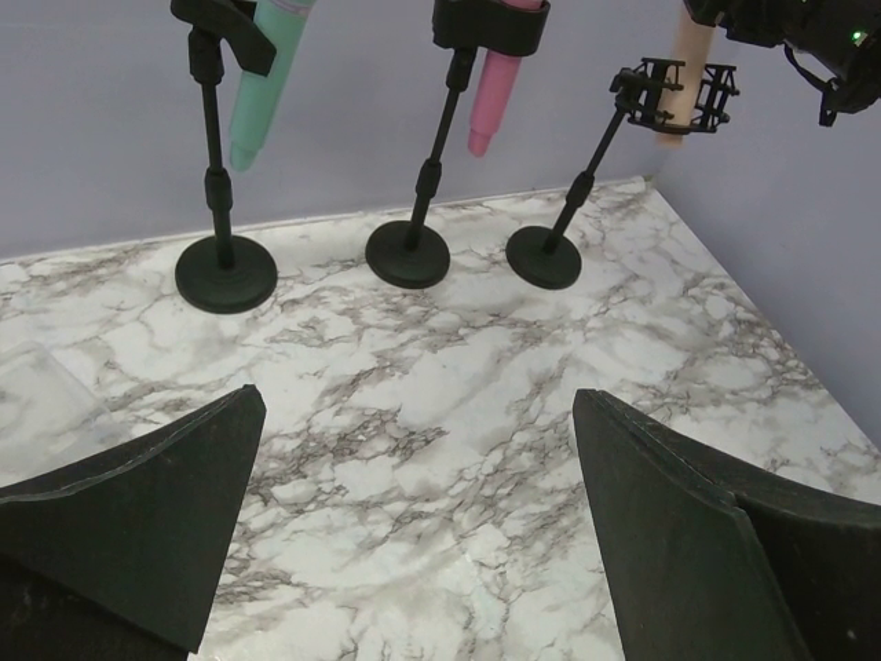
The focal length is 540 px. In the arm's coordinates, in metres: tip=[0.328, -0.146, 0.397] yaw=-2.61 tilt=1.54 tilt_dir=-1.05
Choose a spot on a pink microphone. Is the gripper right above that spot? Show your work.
Pink microphone: pixel (496, 88)
Where the gripper would land: (327, 637)
Offset right in the image: about 0.084 m
Offset up in the image: about 0.421 m
Image right, in the arm's axes = (cos(yaw), sin(yaw)) = (cos(-2.61), sin(-2.61)) = (-0.862, -0.507)
Image up, in the arm's axes = (-sin(yaw), cos(yaw)) = (0.507, -0.862)
Move = offset right * image right + offset up * image up = 0.084 * (-0.862, -0.507) + 0.421 * (0.507, -0.862) = (0.141, -0.405) m
New position = tip + move = (0.328, -0.146) + (0.141, -0.405) = (0.469, -0.551) m
Length of the move = sqrt(0.141^2 + (-0.405)^2) = 0.429 m
Lined up (within 0.02 m)? 0.429 >= 0.02, so no
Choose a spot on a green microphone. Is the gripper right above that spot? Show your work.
Green microphone: pixel (269, 81)
Where the gripper would land: (327, 637)
Offset right in the image: about -0.107 m
Offset up in the image: about 0.329 m
Image right, in the arm's axes = (cos(yaw), sin(yaw)) = (cos(-2.61), sin(-2.61)) = (-0.862, -0.507)
Image up, in the arm's axes = (-sin(yaw), cos(yaw)) = (0.507, -0.862)
Move = offset right * image right + offset up * image up = -0.107 * (-0.862, -0.507) + 0.329 * (0.507, -0.862) = (0.259, -0.229) m
New position = tip + move = (0.328, -0.146) + (0.259, -0.229) = (0.587, -0.375) m
Length of the move = sqrt(0.259^2 + (-0.229)^2) = 0.346 m
Lined up (within 0.02 m)? 0.346 >= 0.02, so no
